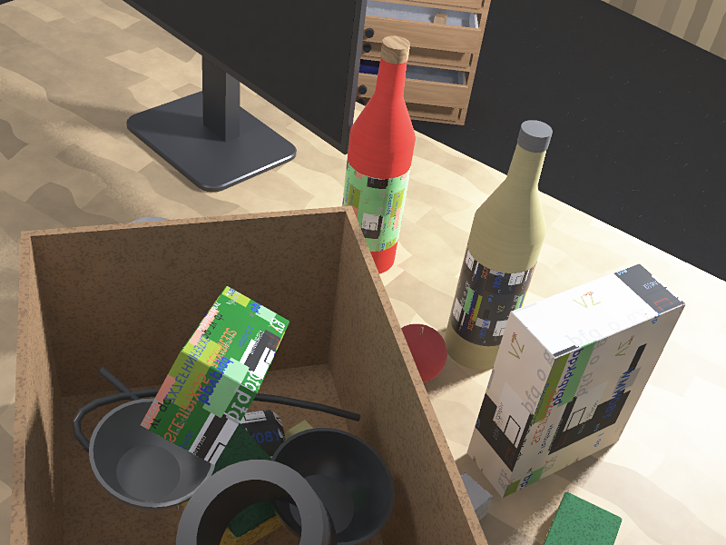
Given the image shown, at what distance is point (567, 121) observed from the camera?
111.28 inches

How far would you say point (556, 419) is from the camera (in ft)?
2.658

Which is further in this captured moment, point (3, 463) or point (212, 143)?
point (212, 143)

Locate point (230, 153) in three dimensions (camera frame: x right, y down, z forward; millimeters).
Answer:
(-190, -171, 1241)

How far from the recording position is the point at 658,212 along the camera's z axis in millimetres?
2499

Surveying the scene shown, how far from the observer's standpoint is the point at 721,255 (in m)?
2.377

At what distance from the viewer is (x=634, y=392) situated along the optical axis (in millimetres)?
871

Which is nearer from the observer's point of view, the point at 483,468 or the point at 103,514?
the point at 103,514

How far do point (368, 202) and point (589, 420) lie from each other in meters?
0.354

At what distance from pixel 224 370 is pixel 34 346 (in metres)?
0.197

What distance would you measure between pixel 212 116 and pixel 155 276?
1.625ft

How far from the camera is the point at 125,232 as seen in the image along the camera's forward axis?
2.545 ft

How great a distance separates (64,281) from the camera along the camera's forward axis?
795 millimetres

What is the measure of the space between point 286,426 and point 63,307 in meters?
0.254

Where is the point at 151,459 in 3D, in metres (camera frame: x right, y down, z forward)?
(-0.165, 0.145, 0.674)

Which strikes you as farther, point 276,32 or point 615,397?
point 276,32

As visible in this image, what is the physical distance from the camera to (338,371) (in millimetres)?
924

